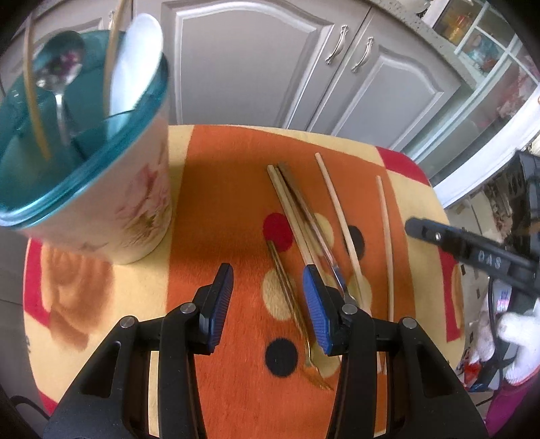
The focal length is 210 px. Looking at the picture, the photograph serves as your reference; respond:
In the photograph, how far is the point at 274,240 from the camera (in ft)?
0.581

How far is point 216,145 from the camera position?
0.670 feet

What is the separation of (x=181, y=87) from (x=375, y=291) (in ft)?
1.641

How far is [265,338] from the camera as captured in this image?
0.466 ft

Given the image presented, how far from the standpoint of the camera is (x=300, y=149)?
0.752 ft

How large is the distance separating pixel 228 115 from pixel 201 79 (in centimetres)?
12.7

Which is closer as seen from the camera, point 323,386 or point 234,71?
point 323,386

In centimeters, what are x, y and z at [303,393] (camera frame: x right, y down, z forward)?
(3.1, 14.3, 12.6)

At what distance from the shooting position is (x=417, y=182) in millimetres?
277

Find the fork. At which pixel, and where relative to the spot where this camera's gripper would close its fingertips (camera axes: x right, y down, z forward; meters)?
(297, 317), offset (0.025, 0.043, 0.023)

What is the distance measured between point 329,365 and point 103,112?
25.6cm

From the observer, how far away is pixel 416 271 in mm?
204

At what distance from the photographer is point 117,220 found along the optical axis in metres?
0.077

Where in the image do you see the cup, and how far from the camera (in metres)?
[101, 162], 0.050 metres

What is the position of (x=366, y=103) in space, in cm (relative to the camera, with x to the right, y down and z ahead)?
(27.5, -32.6, 46.1)

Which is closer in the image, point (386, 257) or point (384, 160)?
point (386, 257)

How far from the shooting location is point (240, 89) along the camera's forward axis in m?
0.398

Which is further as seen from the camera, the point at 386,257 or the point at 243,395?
the point at 386,257

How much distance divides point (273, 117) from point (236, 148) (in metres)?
0.348
